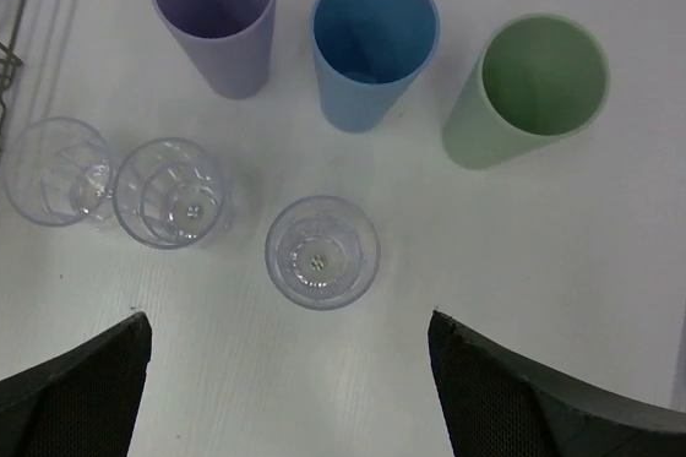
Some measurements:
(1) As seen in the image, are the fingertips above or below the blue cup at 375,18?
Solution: Below.
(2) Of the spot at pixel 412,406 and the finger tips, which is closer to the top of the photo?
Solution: The finger tips.
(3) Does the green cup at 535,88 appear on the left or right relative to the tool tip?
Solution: Right.
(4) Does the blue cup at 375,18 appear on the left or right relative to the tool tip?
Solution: Right.
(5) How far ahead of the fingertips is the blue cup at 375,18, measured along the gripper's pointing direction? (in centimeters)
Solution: 29cm.
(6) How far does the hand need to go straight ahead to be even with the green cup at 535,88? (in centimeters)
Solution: 26cm.
